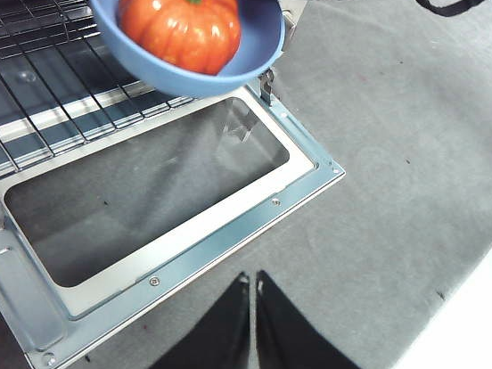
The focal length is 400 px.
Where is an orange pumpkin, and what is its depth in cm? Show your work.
Pixel: (180, 16)
Edge pixels: (119, 23), (239, 23)
Size in the image = 239 − 119 = 120 px
True size ≈ 7.9 cm
Distance = focal length × true size / size in the image = 400 × 7.9 / 120 = 26.3 cm
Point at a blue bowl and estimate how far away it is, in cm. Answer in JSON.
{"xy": [259, 14], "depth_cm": 31.0}
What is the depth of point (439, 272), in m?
0.410
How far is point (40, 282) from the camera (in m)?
0.258
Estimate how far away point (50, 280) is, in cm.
26.2
